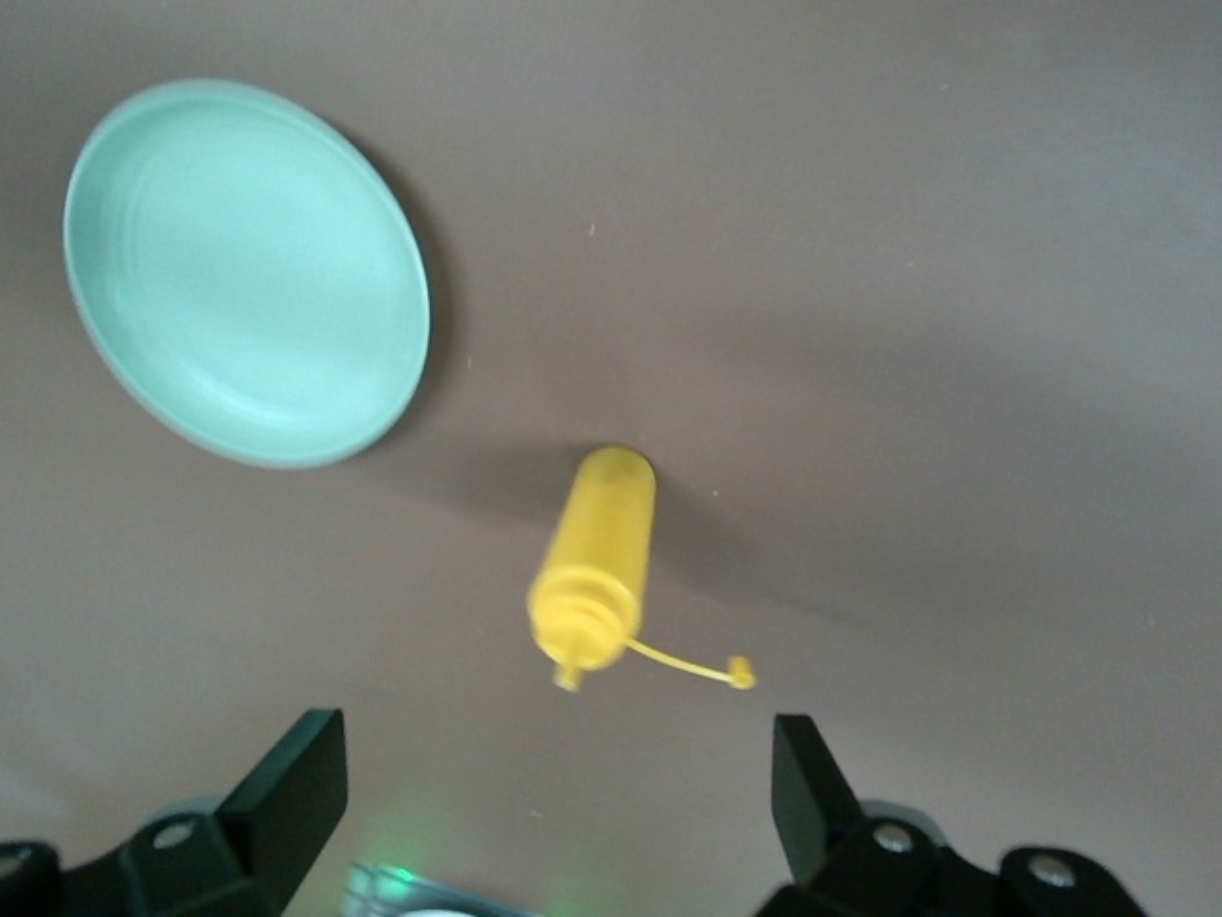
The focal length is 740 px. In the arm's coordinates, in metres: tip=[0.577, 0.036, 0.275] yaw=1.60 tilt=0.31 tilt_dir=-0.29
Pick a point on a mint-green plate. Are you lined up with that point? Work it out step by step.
Mint-green plate: at (243, 256)
Where the gripper would land: (638, 371)
Error right in the image ≈ -0.217 m
Error up in the image ≈ 0.063 m
Image right, in the arm's axes = (cos(yaw), sin(yaw)) = (cos(1.60), sin(1.60)) = (-0.029, 1.000)
Image up, in the arm's axes = (-sin(yaw), cos(yaw)) = (-1.000, -0.029)
Move = error right · image right + error up · image up = -0.217 · (-0.029, 1.000) + 0.063 · (-1.000, -0.029) = (-0.057, -0.219) m
Goal = tip + move = (0.577, 0.036) + (-0.057, -0.219) = (0.520, -0.183) m
Distance to move = √((-0.057)² + (-0.219)²) = 0.226 m
Lined up (within 0.02 m)? 0.226 ≥ 0.02, so no
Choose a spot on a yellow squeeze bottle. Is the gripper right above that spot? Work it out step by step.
Yellow squeeze bottle: at (587, 593)
Where the gripper would land: (638, 371)
Error right in the image ≈ -0.013 m
Error up in the image ≈ -0.052 m
Image right, in the arm's axes = (cos(yaw), sin(yaw)) = (cos(1.60), sin(1.60)) = (-0.029, 1.000)
Image up, in the arm's axes = (-sin(yaw), cos(yaw)) = (-1.000, -0.029)
Move = error right · image right + error up · image up = -0.013 · (-0.029, 1.000) + (-0.052) · (-1.000, -0.029) = (0.052, -0.011) m
Goal = tip + move = (0.577, 0.036) + (0.052, -0.011) = (0.629, 0.025) m
Distance to move = √(0.052² + (-0.011)²) = 0.053 m
Lined up (within 0.02 m)? 0.053 ≥ 0.02, so no
